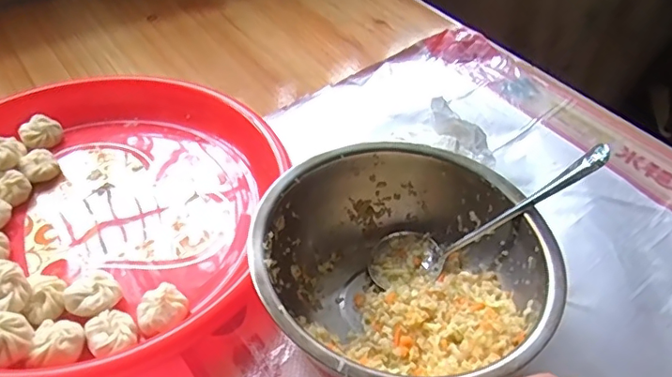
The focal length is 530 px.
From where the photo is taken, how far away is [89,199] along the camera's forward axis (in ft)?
1.42

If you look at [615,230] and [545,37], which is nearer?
[615,230]

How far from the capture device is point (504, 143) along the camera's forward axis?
517 mm

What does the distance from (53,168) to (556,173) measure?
1.429ft

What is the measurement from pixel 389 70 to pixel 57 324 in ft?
1.35

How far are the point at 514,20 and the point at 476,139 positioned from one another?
92.4cm

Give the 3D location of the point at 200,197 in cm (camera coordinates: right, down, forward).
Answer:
(-11.3, 0.7, 44.0)

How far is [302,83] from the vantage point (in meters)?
0.57

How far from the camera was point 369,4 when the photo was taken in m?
0.71

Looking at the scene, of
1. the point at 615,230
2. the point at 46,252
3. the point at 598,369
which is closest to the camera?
the point at 598,369

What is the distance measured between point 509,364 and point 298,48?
0.45m

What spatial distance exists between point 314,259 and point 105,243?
0.525 feet

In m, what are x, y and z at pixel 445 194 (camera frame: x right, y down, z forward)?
(0.082, 0.005, 0.399)

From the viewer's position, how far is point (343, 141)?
1.607 feet

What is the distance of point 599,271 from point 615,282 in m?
0.01

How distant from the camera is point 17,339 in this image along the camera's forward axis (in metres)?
0.31

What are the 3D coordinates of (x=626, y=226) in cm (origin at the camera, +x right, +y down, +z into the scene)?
(24.2, 3.2, 44.1)

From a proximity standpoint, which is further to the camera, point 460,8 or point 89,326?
point 460,8

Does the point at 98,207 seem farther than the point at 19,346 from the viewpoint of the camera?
Yes

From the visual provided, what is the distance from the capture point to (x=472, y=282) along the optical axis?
36.3cm

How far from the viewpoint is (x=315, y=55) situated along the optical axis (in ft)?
2.02

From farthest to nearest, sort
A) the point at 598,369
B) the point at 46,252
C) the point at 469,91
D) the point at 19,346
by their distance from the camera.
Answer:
1. the point at 469,91
2. the point at 46,252
3. the point at 598,369
4. the point at 19,346

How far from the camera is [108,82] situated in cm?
49.4
